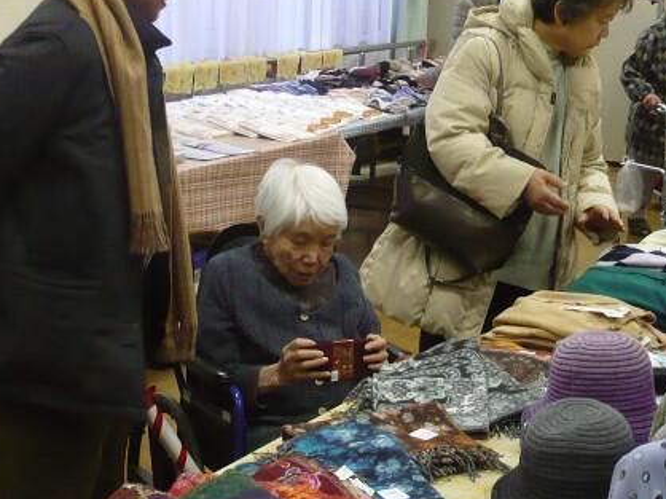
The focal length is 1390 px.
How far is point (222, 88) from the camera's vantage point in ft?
25.1

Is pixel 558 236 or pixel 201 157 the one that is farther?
pixel 201 157

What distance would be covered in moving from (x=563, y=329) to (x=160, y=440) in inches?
34.4

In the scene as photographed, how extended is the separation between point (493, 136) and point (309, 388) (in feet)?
2.64

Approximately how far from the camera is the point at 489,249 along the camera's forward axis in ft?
11.1

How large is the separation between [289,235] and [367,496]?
3.68 feet

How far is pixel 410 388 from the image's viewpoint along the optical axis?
260 centimetres

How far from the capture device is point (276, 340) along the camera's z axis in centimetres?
303

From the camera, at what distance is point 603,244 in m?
3.65

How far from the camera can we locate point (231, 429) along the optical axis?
2958 mm

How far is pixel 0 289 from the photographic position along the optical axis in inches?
88.8

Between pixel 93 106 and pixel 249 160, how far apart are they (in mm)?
3283

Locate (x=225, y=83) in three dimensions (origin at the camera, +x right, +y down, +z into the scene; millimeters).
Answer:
(-590, -909, 7605)

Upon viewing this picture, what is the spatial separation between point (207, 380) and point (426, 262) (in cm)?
74

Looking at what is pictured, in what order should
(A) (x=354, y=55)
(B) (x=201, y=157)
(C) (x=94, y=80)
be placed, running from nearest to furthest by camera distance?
(C) (x=94, y=80), (B) (x=201, y=157), (A) (x=354, y=55)

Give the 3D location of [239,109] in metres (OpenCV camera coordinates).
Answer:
(-0.44, -0.66, 6.50)

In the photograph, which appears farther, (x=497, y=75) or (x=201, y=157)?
(x=201, y=157)

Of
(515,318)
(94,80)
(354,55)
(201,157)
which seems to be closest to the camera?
(94,80)

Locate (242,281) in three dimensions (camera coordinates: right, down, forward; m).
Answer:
(-0.20, 0.07, 3.04)

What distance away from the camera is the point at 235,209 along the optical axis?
18.0ft

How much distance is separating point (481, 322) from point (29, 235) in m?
1.51

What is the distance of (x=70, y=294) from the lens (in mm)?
2272

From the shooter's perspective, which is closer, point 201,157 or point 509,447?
point 509,447
